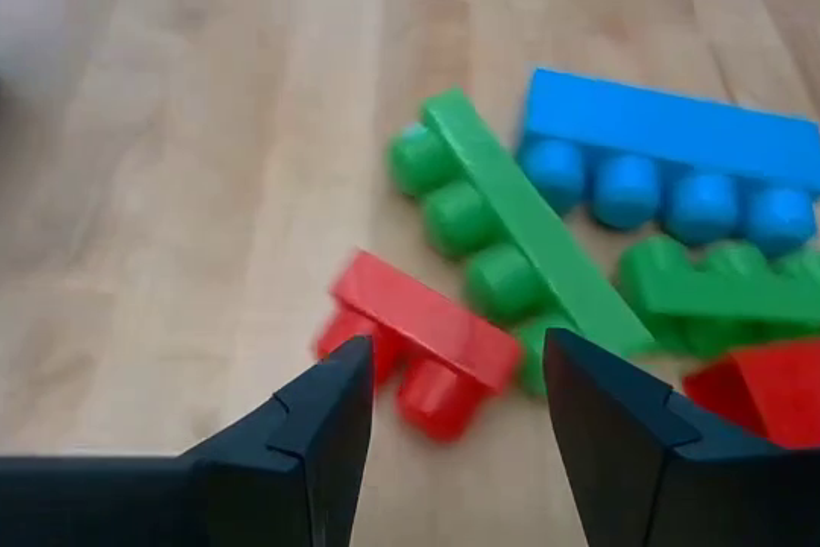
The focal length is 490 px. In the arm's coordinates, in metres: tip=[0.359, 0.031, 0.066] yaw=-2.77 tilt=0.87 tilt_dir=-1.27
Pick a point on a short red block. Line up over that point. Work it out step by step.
Short red block: at (425, 342)
Going straight down, the gripper lands at: (429, 414)
Offset right in the image ≈ -0.001 m
Offset up in the image ≈ 0.020 m
Image right, in the arm's axes = (cos(yaw), sin(yaw)) = (cos(-2.77), sin(-2.77)) = (-0.932, -0.363)
Image up, in the arm's axes = (-sin(yaw), cos(yaw)) = (0.363, -0.932)
Move = offset right * image right + offset up * image up = -0.001 * (-0.932, -0.363) + 0.020 * (0.363, -0.932) = (0.008, -0.018) m
Target = tip + move = (0.359, 0.031) + (0.008, -0.018) = (0.367, 0.013) m
Distance to move = sqrt(0.008^2 + (-0.018)^2) = 0.01970 m
Lined up to begin with (within 0.02 m)? 0.01970 < 0.02, so yes
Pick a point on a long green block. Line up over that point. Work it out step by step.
Long green block: at (515, 242)
Going straight down, the gripper lands at: (429, 414)
Offset right in the image ≈ 0.031 m
Offset up in the image ≈ 0.058 m
Image right, in the arm's axes = (cos(yaw), sin(yaw)) = (cos(-2.77), sin(-2.77)) = (-0.932, -0.363)
Image up, in the arm's axes = (-sin(yaw), cos(yaw)) = (0.363, -0.932)
Move = offset right * image right + offset up * image up = 0.031 * (-0.932, -0.363) + 0.058 * (0.363, -0.932) = (-0.008, -0.065) m
Target = tip + move = (0.359, 0.031) + (-0.008, -0.065) = (0.351, -0.034) m
Distance to move = sqrt((-0.008)^2 + (-0.065)^2) = 0.065 m
Lined up to begin with (within 0.02 m)? 0.065 >= 0.02, so no
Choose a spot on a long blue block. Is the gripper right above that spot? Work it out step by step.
Long blue block: at (676, 145)
Going straight down, the gripper lands at: (429, 414)
Offset right in the image ≈ 0.103 m
Offset up in the image ≈ 0.108 m
Image right, in the arm's axes = (cos(yaw), sin(yaw)) = (cos(-2.77), sin(-2.77)) = (-0.932, -0.363)
Image up, in the arm's axes = (-sin(yaw), cos(yaw)) = (0.363, -0.932)
Move = offset right * image right + offset up * image up = 0.103 * (-0.932, -0.363) + 0.108 * (0.363, -0.932) = (-0.057, -0.138) m
Target = tip + move = (0.359, 0.031) + (-0.057, -0.138) = (0.302, -0.107) m
Distance to move = sqrt((-0.057)^2 + (-0.138)^2) = 0.149 m
Lined up (within 0.02 m)? 0.149 >= 0.02, so no
